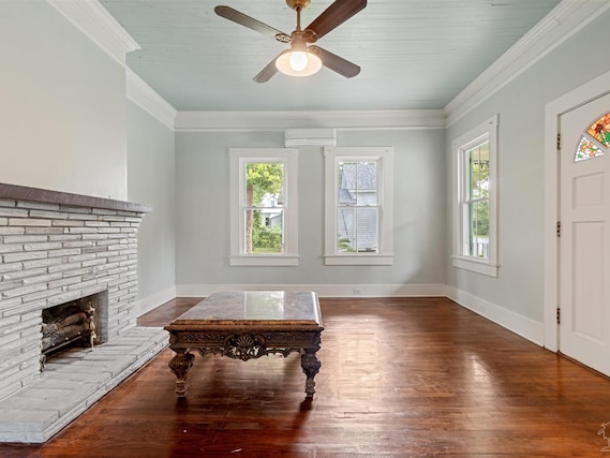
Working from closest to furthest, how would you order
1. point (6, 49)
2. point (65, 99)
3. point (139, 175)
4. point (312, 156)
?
1. point (6, 49)
2. point (65, 99)
3. point (139, 175)
4. point (312, 156)

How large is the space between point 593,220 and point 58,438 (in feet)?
11.6

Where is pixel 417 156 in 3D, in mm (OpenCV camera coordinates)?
(1683, -1087, 4997)

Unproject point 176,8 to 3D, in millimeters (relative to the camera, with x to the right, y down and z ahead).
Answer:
(-971, -1673, 2596)

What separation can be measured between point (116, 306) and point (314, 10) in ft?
9.42

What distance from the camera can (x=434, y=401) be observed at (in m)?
2.01

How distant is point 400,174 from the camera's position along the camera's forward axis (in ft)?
16.4

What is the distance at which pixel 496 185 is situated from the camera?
3.61 metres

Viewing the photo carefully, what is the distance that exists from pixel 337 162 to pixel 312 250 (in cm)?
136

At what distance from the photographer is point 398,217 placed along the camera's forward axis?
16.4 ft

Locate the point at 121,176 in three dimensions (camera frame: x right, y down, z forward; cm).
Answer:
(-167, -48, 315)

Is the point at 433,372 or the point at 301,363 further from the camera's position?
the point at 433,372

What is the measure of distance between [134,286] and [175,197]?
2144 millimetres

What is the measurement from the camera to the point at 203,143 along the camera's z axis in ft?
16.6

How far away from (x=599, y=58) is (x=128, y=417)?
380 cm

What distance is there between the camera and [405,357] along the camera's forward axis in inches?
106

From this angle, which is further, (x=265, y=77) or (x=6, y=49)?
(x=265, y=77)

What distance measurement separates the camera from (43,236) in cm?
214

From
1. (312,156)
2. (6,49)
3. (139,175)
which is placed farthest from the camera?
(312,156)

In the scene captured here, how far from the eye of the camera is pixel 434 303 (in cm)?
460

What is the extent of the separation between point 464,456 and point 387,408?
0.49 m

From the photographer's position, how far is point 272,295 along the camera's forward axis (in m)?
2.73

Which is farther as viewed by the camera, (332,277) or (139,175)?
(332,277)
